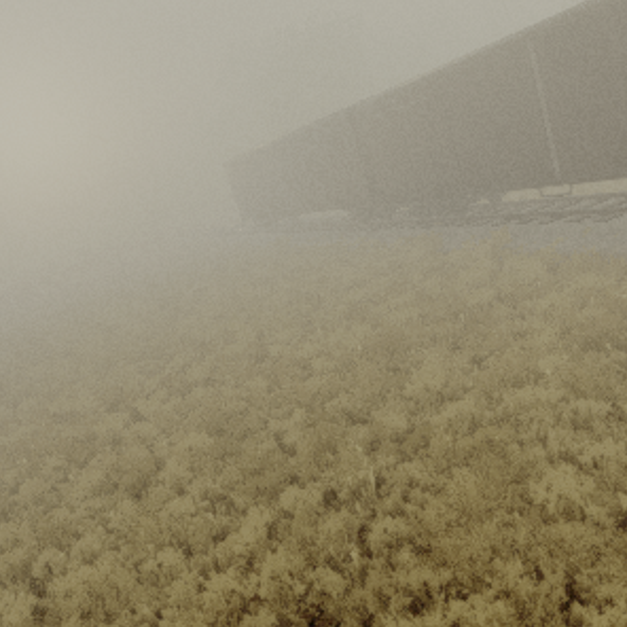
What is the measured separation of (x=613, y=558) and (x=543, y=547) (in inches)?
26.1

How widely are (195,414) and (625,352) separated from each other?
7.42 metres

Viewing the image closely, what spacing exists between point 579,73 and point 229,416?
10.8 meters

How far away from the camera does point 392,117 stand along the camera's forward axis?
22.9m

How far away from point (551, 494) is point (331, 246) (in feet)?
72.4

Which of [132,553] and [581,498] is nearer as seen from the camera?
[581,498]

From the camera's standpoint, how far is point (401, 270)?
65.2 ft

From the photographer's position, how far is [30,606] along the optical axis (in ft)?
27.4

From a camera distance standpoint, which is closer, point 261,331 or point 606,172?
point 606,172

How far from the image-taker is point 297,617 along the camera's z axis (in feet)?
20.9

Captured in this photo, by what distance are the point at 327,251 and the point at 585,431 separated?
66.8ft

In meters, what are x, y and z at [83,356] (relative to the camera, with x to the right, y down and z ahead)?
(-7.17, 1.37, 20.93)

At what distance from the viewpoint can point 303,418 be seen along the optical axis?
10.8 m

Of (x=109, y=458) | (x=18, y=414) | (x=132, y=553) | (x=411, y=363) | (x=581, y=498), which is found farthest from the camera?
(x=18, y=414)

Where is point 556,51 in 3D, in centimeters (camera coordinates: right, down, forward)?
(549, -592, 1565)

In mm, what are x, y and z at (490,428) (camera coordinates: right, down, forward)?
(2089, 1375, 8041)

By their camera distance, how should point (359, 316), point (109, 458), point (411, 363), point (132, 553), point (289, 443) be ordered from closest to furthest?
1. point (132, 553)
2. point (289, 443)
3. point (109, 458)
4. point (411, 363)
5. point (359, 316)

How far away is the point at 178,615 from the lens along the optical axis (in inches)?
279

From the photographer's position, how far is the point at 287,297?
2077 cm

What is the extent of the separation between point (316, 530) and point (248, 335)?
400 inches

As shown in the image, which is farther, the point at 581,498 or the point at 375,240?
the point at 375,240
